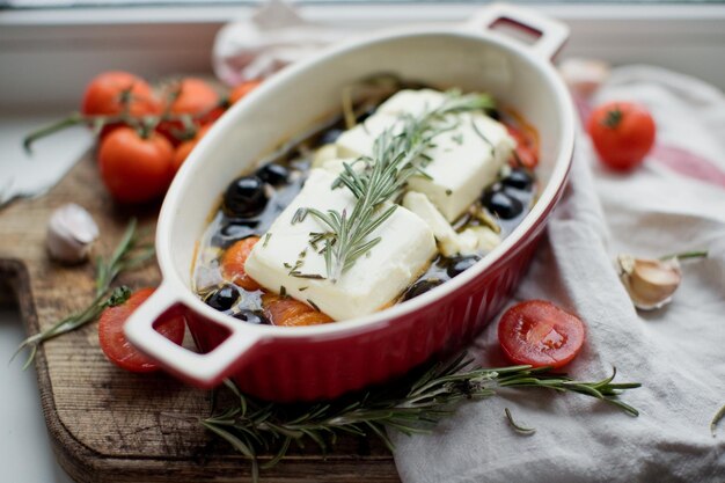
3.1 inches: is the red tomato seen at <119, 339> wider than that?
No.
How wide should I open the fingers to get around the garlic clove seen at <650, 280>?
1.0 inches.
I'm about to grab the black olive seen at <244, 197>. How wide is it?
0.8 inches.
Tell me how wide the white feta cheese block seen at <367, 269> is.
3.1 inches.
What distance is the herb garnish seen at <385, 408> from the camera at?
20.5 inches.
